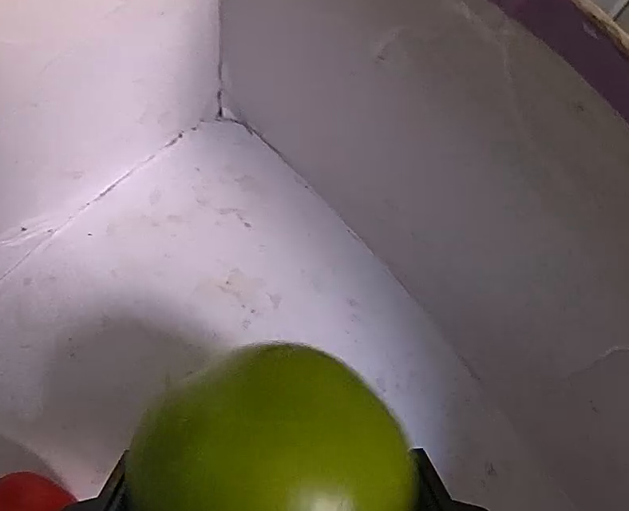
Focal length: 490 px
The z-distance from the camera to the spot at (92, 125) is 13.7 cm.
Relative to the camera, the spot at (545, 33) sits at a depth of 7.9 cm.
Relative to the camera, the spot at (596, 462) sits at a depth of 13.1 cm.
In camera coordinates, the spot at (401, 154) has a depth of 13.0 cm.
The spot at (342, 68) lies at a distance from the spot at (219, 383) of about 8.5 cm.
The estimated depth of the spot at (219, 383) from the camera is 8.8 cm.
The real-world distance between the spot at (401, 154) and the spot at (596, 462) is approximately 11.5 cm.
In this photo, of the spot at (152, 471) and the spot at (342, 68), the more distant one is the spot at (342, 68).
